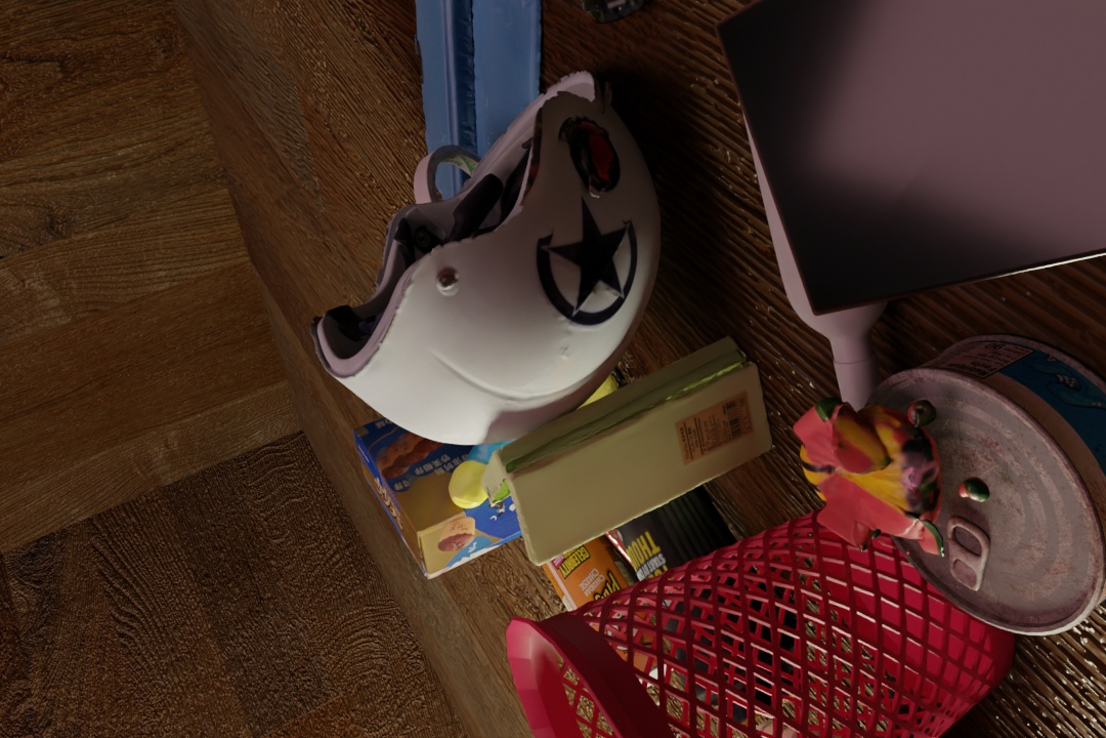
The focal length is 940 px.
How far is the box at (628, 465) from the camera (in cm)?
60.6
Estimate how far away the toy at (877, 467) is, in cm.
44.1
